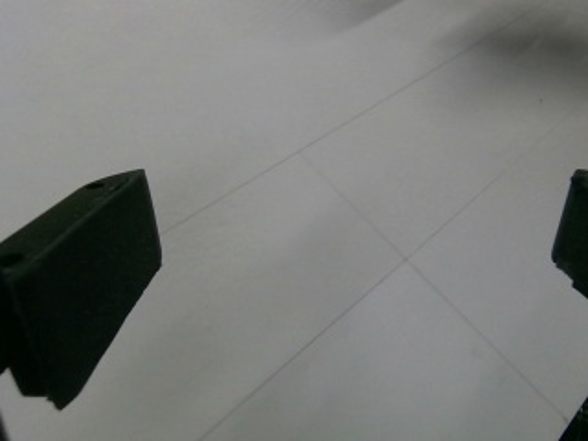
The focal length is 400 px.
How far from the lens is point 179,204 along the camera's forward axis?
0.227 m

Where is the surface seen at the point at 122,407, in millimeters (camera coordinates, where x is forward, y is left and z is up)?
(176, 73, -80)

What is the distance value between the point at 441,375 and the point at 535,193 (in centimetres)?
13.5

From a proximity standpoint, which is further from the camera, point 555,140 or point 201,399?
point 555,140

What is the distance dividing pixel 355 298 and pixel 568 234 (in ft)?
0.431

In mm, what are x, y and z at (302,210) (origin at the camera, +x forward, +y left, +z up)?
(228, -5, 6)

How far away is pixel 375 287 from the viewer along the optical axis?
0.207 metres

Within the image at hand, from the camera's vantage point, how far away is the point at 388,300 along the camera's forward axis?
20.4 centimetres

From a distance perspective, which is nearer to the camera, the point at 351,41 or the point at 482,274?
the point at 482,274

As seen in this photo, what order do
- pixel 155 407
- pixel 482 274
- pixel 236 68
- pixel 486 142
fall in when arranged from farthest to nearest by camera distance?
pixel 236 68 → pixel 486 142 → pixel 482 274 → pixel 155 407

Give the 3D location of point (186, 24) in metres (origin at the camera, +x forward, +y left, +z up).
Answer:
(0.302, 0.079, 0.145)

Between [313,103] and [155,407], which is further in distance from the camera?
[313,103]

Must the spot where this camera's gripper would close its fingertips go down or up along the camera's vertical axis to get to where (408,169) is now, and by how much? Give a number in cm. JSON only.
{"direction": "up", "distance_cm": 2.7}

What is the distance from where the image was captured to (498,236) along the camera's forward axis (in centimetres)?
22.5

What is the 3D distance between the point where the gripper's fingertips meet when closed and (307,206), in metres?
0.123

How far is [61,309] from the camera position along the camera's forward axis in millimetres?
64

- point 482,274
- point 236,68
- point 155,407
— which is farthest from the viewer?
point 236,68

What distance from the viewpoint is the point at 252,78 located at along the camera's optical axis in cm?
27.9

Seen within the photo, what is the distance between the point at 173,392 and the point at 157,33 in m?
0.243

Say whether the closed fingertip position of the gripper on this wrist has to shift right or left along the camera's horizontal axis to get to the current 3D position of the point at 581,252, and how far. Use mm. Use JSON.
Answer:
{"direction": "right", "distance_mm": 45}

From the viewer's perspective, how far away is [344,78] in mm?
283

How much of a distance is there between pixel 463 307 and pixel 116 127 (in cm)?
22.7

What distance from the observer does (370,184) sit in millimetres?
239

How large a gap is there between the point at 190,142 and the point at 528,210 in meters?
0.212

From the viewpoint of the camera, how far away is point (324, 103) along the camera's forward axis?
0.885 feet

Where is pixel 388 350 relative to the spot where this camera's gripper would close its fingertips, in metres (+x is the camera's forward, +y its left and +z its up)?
(0.085, -0.032, -0.068)

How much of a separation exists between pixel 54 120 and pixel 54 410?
0.542 ft
